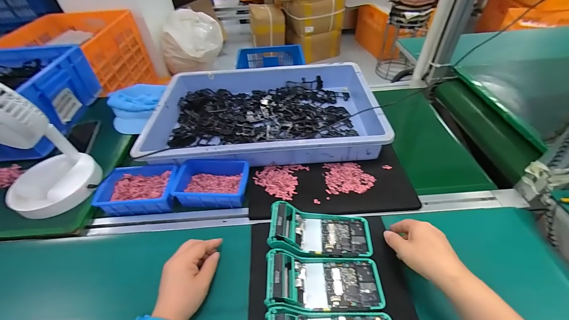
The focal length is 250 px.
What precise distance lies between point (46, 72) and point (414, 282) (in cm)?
88.2

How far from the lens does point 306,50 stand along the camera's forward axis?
2.17m

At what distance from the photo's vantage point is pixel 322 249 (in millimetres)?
429

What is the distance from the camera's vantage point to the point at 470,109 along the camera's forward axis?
0.70m

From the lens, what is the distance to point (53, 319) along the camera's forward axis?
0.58 m

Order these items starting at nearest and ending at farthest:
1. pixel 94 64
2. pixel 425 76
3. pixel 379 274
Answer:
pixel 379 274 < pixel 425 76 < pixel 94 64

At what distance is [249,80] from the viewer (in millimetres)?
782

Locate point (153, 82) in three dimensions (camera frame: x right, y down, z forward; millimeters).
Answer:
(-728, -431, 1407)

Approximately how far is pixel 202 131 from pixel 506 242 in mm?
703

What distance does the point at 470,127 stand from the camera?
0.67 m

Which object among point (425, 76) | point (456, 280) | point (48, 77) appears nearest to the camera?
point (456, 280)

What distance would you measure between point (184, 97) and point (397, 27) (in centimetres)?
171.0

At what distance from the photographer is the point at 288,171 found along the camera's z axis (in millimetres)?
573

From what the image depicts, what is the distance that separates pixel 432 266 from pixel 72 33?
162.9 cm

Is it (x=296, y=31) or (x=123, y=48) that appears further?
(x=296, y=31)

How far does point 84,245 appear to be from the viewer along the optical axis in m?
0.65

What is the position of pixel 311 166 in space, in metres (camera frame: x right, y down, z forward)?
(0.061, 0.015, 0.583)

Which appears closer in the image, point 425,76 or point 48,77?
point 48,77

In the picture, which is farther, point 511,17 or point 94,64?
point 511,17

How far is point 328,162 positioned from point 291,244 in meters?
0.24

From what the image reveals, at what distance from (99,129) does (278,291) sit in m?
0.65

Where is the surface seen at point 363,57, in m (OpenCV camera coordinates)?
(0.774, -1.009, 2.481)

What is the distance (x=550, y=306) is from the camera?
41.5cm
